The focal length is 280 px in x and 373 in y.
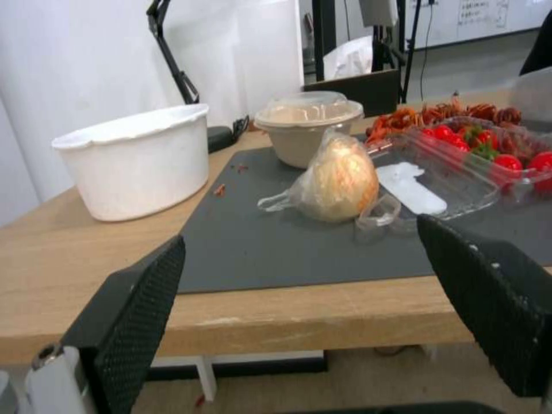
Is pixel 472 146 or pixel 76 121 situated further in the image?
pixel 76 121

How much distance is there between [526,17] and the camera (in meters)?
2.193

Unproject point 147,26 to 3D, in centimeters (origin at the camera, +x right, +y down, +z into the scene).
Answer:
(-35.0, -38.1, 75.3)

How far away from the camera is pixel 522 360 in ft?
0.225

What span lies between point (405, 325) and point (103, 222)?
1.325 ft

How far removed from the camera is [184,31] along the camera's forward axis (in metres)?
0.761

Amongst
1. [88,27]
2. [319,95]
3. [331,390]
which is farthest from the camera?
[331,390]

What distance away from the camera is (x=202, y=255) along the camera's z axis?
289 mm

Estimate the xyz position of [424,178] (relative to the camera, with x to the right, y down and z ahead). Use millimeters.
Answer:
(174, -29, 326)

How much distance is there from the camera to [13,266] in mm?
339

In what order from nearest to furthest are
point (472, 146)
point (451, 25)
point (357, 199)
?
1. point (357, 199)
2. point (472, 146)
3. point (451, 25)

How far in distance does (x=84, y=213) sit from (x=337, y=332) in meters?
0.435

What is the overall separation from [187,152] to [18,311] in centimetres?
22.8

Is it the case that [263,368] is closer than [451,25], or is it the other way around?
[263,368]

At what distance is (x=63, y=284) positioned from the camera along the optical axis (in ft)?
0.955

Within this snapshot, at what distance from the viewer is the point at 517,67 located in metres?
2.436

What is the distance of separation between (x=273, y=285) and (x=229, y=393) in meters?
1.014

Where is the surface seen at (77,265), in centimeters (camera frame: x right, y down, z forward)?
(-22.8, 4.6, 31.9)

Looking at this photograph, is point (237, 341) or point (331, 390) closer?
point (237, 341)

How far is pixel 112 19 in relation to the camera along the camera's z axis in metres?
0.754

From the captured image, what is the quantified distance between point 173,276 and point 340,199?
201 millimetres

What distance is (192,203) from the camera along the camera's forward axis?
411mm

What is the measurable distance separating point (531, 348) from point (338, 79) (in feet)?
2.141
